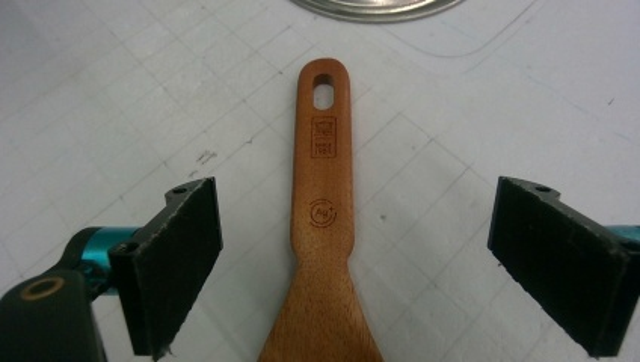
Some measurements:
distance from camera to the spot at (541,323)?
around 11.9 cm
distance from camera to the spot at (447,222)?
around 13.4 cm
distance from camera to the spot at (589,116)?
around 14.7 cm
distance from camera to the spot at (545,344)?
around 11.7 cm
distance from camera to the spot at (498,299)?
around 12.3 cm
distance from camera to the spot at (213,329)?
around 12.5 cm
